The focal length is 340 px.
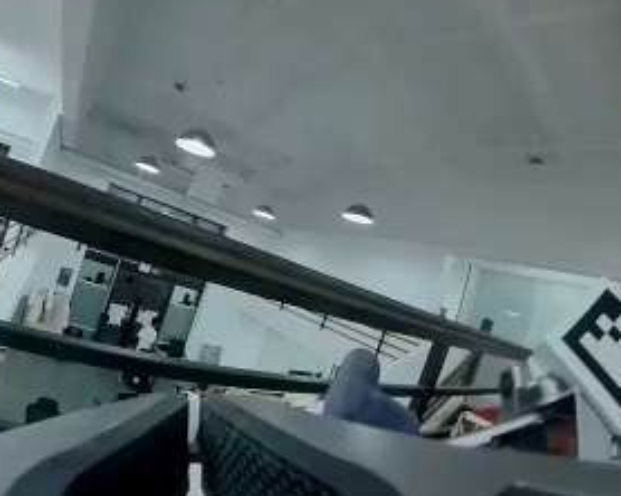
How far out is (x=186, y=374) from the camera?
59.9 cm

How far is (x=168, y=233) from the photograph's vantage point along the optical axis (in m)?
0.496

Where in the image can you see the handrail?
(54,177)

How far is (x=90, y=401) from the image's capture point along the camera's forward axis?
5447 millimetres

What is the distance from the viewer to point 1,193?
32.0cm

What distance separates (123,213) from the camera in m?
0.444

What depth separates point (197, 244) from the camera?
533mm
